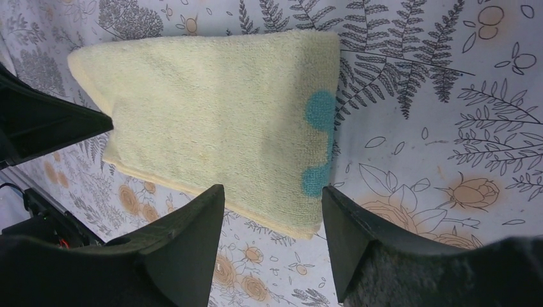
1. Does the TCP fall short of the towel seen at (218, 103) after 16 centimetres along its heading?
Nope.
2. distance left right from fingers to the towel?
Left 3.8 centimetres.
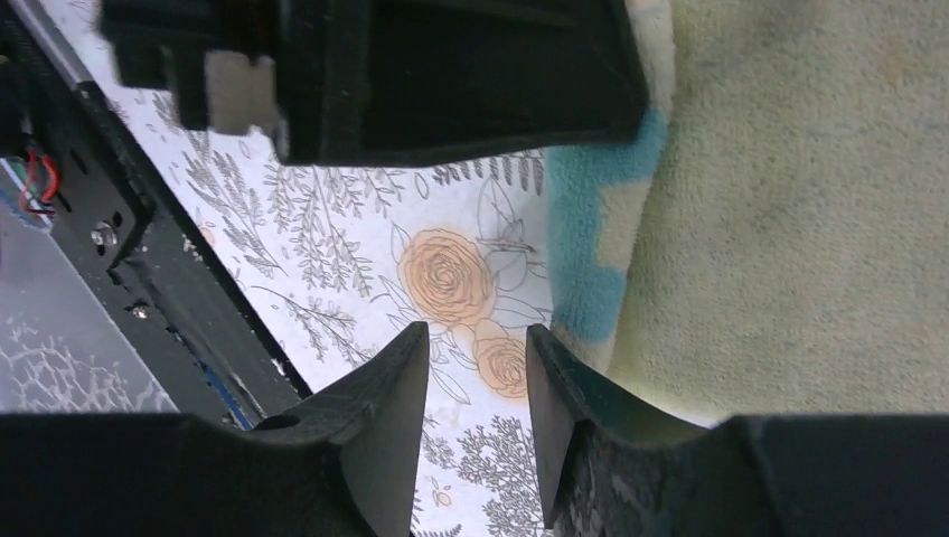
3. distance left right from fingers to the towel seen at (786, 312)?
Right 7.8 centimetres.
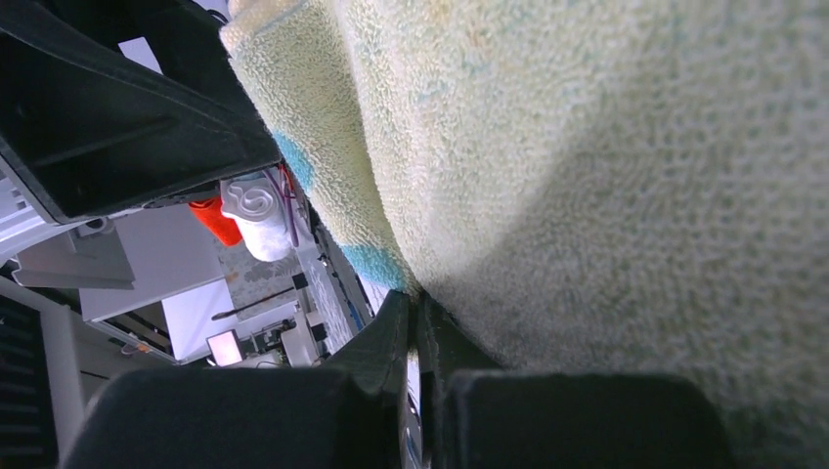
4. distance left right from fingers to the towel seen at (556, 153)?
Right 2.1 centimetres.
